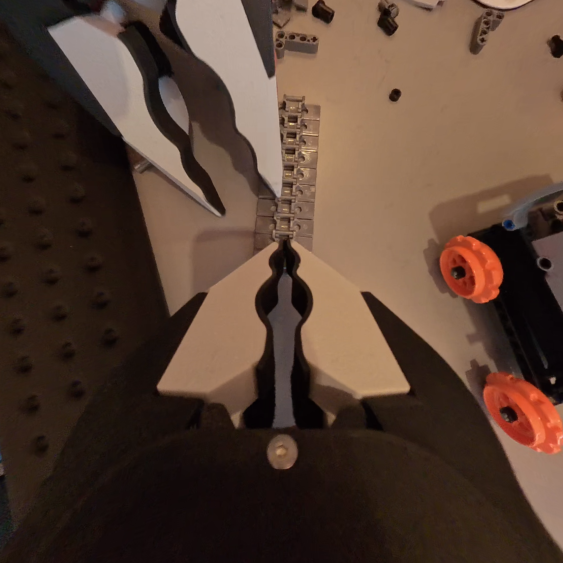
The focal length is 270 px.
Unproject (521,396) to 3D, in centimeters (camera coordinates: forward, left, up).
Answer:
(13.8, -12.4, -5.8)

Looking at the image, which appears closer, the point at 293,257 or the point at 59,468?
the point at 59,468

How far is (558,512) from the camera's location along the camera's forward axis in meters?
0.163

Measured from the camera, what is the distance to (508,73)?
186 millimetres

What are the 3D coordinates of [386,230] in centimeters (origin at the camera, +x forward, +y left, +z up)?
(17.7, -7.2, 3.6)

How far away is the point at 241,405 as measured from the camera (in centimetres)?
7.6

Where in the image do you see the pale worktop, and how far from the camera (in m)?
[380, 157], 0.181 m

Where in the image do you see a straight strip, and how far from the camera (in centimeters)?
(294,171), 17.8 centimeters

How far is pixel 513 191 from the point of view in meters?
0.179

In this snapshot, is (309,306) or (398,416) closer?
(398,416)

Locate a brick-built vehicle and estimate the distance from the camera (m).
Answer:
(551, 294), 0.136 m

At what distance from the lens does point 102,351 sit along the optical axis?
15.1cm

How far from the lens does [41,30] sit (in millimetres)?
94

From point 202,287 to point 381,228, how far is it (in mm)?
126

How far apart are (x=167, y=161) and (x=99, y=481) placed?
0.133 metres

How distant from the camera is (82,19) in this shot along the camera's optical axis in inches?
3.66

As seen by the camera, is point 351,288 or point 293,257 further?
point 293,257

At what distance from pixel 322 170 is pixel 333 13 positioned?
4.76 inches

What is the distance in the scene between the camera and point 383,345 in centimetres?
7.6

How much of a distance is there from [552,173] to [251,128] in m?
0.213
